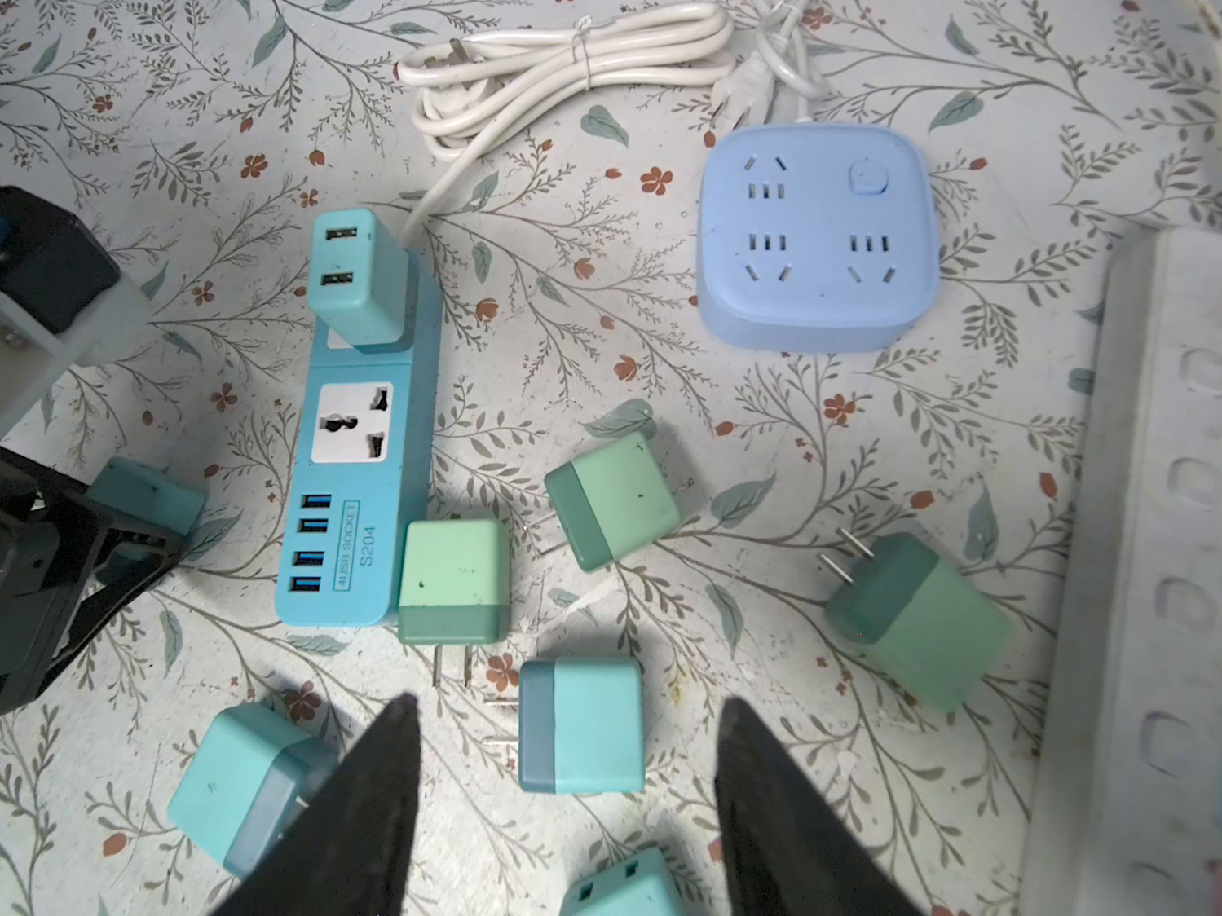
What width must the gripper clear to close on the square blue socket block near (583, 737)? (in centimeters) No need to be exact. Roughly 4 cm
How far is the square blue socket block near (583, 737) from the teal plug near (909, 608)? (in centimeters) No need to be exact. Roughly 12 cm
